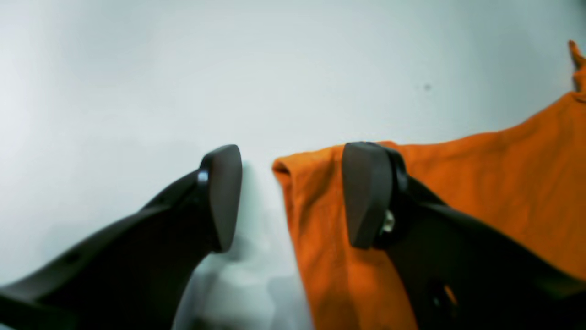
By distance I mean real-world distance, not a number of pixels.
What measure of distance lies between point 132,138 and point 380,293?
0.141 meters

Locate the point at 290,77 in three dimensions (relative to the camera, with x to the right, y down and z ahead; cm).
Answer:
(-0.4, -5.0, 13.8)

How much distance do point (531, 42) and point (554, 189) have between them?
0.423 feet

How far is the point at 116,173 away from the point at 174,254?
0.057 m

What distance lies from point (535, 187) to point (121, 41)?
28.1 cm

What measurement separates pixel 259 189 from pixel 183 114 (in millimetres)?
51

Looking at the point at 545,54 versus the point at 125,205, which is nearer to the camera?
the point at 125,205

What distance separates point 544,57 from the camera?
218 mm

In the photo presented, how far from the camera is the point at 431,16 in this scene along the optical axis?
0.177 m

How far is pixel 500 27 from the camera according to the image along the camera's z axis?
202mm

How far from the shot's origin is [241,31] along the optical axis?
0.432 ft

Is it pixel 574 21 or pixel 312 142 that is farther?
pixel 574 21

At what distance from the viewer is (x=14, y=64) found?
3.90 inches

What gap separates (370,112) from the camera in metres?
0.152

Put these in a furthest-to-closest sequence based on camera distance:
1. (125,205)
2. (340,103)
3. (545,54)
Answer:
(545,54) → (340,103) → (125,205)

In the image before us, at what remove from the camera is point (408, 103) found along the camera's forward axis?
0.163 metres

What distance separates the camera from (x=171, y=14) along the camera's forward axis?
0.397 ft

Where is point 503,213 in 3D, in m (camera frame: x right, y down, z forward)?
(0.145, 0.032, 0.174)

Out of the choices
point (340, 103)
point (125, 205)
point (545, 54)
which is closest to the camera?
point (125, 205)

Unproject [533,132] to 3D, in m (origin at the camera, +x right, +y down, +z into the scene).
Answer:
(0.188, -0.028, 0.196)

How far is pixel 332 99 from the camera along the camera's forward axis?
145 mm

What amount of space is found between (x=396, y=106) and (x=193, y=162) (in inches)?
4.95
